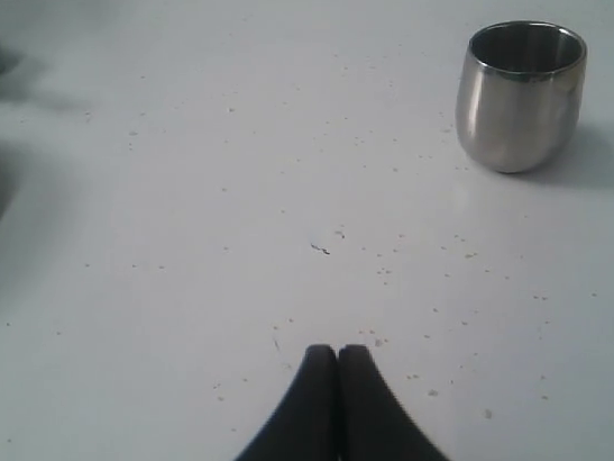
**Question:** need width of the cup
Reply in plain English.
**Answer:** The cup measures 7.0cm across.

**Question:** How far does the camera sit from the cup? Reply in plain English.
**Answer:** The camera sees the cup at a depth of 31.5cm.

